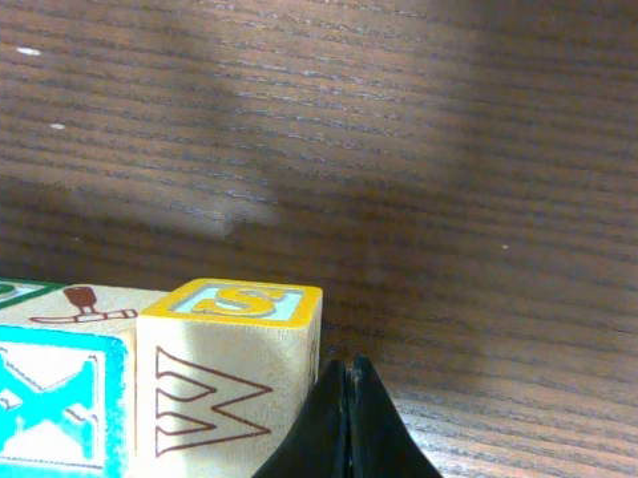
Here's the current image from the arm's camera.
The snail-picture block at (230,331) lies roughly 34 mm from the fingertips.
